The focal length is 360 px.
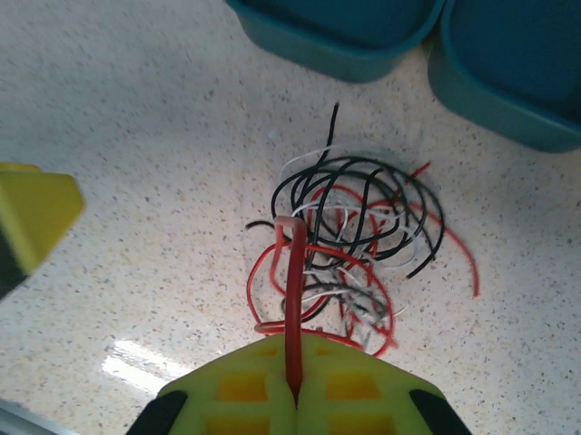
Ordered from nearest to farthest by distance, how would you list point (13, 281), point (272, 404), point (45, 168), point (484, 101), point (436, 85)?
point (272, 404)
point (13, 281)
point (484, 101)
point (436, 85)
point (45, 168)

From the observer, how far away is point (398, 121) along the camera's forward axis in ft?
0.965

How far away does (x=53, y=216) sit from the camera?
4.79 inches

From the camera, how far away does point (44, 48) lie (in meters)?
0.313

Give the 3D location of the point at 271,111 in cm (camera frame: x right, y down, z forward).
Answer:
(-1.7, -9.3, 29.9)

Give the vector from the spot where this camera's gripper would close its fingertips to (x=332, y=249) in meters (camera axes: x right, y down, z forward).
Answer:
(0.030, -0.013, 0.181)

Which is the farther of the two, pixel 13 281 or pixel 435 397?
pixel 13 281

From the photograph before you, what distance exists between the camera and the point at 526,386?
0.269 metres

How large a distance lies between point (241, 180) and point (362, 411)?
250 millimetres

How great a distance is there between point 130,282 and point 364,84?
0.833ft

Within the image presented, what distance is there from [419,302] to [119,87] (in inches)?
12.20

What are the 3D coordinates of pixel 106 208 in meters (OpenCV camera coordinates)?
(-0.155, -0.010, 0.295)

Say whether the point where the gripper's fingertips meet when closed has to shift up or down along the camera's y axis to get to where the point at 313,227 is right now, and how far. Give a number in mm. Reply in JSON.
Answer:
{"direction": "up", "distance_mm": 30}

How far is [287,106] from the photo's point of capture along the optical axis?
0.299 m

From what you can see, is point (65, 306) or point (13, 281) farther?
point (65, 306)

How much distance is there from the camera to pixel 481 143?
290 mm

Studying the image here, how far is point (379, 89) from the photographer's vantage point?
298 millimetres

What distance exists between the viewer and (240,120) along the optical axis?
0.982 ft

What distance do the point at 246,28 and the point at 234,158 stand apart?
0.333 ft

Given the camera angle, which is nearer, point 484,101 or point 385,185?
point 484,101

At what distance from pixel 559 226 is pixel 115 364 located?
0.371m

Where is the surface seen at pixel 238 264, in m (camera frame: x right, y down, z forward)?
(-0.043, 0.035, 0.287)

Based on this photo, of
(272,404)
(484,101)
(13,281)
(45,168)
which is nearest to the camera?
(272,404)

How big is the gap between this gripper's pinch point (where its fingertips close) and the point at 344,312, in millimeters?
194

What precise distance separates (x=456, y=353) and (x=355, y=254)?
0.109 metres

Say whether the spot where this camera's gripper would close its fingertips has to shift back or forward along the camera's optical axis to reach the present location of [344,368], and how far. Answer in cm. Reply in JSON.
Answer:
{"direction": "back", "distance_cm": 2.1}

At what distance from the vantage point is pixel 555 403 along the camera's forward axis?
267 mm
